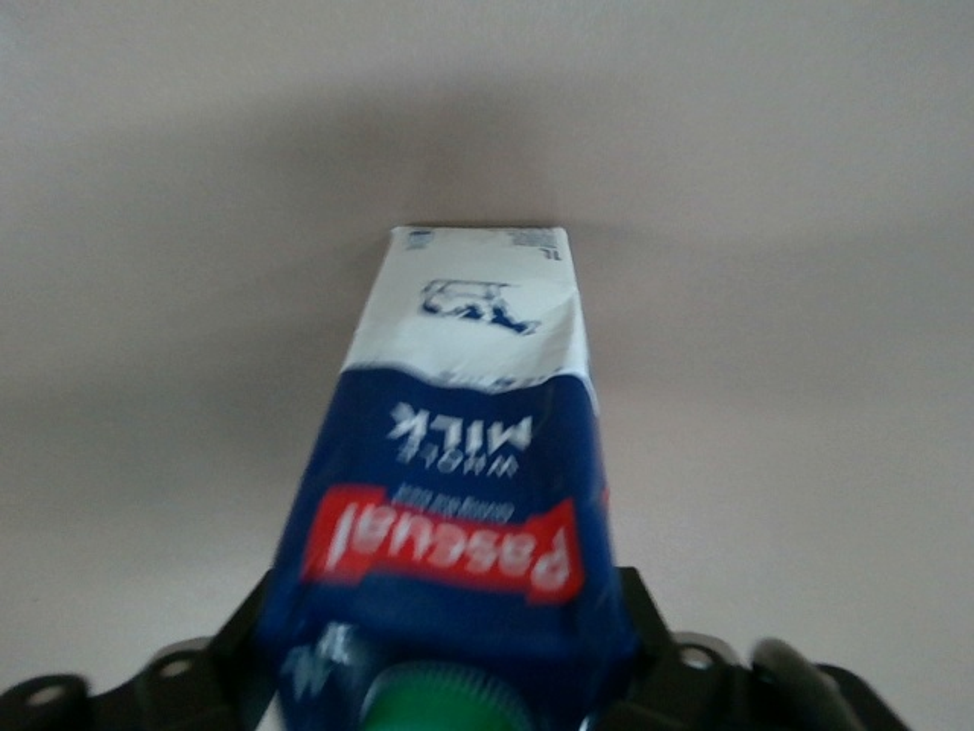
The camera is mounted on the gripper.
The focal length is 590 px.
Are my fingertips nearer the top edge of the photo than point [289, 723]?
yes
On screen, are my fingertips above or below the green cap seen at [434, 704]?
above
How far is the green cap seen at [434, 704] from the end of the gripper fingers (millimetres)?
65 mm
